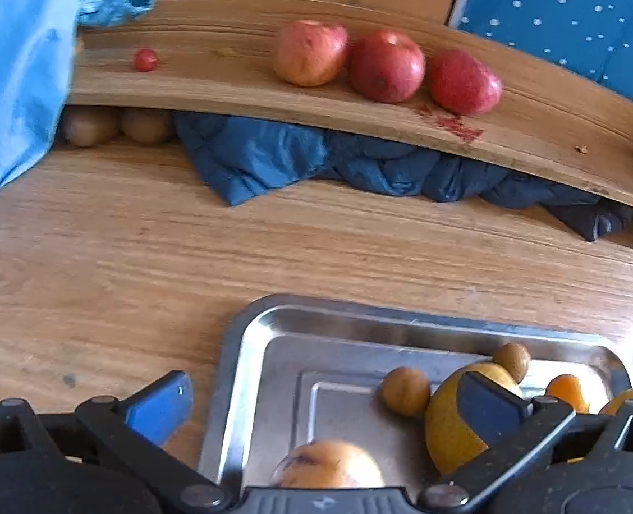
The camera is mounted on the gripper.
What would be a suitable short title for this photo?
Gripper over a fruit tray
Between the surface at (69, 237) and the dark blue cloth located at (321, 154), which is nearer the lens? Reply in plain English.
Going with the surface at (69, 237).
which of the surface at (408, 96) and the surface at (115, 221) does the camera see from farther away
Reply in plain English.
The surface at (408, 96), it's more distant.
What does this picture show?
A gripper is held above a wooden surface with a metal tray of round fruits, while reddish fruits sit on a wooden shelf with blue cloth tucked beneath it.
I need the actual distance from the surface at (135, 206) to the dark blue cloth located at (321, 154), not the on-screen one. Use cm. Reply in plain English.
Just about 15.7 cm.
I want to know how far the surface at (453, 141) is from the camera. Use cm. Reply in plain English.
That's 32.1 cm.
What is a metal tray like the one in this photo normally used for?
Holding or serving food
